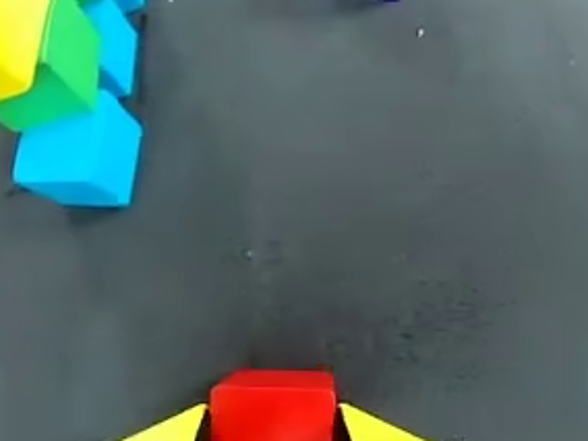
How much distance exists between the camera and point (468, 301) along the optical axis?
130mm

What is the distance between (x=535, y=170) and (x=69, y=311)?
0.564 feet

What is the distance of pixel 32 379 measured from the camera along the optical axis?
133 millimetres

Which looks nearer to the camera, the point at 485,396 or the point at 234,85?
the point at 485,396

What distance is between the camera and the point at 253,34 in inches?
6.09

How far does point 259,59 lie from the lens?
0.152 meters

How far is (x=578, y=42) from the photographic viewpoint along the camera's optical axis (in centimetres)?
14.7

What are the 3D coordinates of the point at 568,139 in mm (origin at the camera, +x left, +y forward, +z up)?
(-103, 138, 31)

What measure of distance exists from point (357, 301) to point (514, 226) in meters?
0.059

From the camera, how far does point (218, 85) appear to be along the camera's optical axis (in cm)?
15.1

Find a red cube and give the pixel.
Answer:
(276,431)

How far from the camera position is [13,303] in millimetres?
140

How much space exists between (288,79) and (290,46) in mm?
15

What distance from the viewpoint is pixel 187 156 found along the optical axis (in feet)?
0.479

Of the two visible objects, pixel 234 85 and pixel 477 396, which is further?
pixel 234 85

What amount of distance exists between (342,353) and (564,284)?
8.0 centimetres

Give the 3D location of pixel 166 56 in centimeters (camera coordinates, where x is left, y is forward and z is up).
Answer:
(4.8, 15.5, 6.4)

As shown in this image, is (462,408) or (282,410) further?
(462,408)
